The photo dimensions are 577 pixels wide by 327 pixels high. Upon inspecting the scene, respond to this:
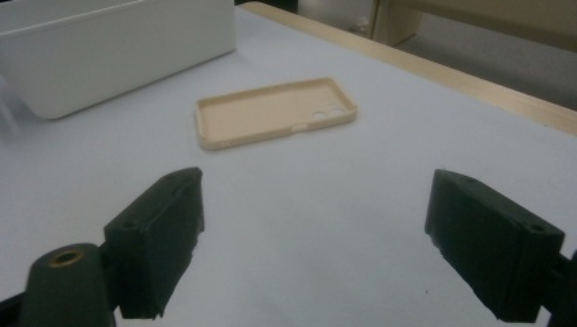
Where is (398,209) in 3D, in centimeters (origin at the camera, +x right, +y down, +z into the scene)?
(8.7, 3.7, 23.4)

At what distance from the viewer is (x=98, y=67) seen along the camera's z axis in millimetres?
316

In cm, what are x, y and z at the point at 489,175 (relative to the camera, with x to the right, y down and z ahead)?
(17.5, 1.1, 25.6)

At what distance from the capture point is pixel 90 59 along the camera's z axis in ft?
1.008

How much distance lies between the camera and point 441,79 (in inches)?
16.02

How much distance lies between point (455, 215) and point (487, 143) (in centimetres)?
24.7

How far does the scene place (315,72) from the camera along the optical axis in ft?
1.263

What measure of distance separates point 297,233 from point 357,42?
1.297 ft

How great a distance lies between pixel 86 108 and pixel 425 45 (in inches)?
85.73

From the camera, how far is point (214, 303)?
0.189 m

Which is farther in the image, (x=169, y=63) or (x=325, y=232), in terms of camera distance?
(x=169, y=63)

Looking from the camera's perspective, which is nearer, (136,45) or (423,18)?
(136,45)

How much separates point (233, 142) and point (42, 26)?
7.97 inches

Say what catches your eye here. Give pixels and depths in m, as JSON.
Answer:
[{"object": "bin", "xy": [108, 52], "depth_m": 0.315}, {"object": "beige case", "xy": [275, 113], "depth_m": 0.325}]

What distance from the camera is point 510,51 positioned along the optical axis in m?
1.911

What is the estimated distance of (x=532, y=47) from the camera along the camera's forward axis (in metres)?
1.937

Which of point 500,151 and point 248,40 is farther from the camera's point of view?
point 248,40

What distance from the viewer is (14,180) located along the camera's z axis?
262mm
